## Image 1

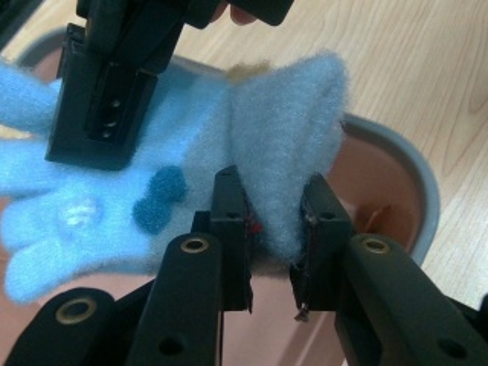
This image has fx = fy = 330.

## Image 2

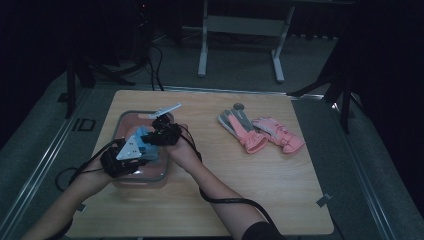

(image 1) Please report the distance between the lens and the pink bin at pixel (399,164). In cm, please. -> ~14.3 cm
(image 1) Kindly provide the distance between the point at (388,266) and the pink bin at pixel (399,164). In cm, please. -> ~8.9 cm
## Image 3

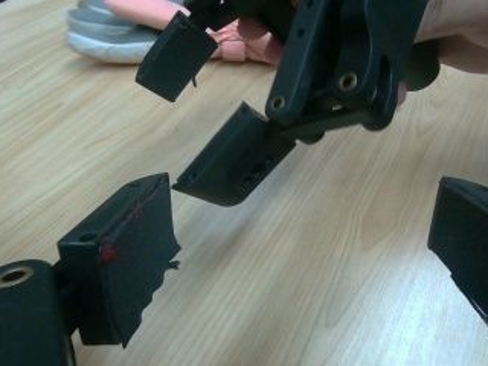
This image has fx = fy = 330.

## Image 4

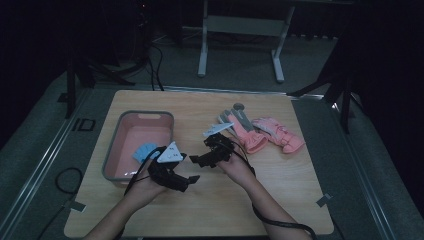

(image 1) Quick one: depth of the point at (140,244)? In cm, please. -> ~9.1 cm
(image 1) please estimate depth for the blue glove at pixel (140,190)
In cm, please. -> ~9.9 cm
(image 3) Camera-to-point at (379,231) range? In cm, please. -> ~22.8 cm
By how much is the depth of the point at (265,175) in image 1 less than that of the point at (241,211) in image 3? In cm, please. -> 15.2 cm
